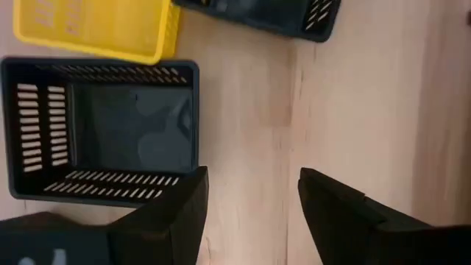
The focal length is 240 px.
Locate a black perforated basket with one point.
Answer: [104, 128]
